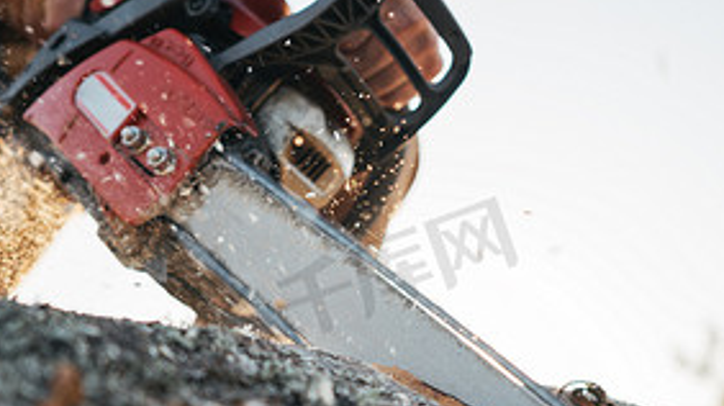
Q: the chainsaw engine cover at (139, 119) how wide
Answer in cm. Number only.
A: 12.8
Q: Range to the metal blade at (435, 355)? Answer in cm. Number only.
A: 47.9
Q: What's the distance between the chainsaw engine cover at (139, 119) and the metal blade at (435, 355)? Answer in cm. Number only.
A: 30.2
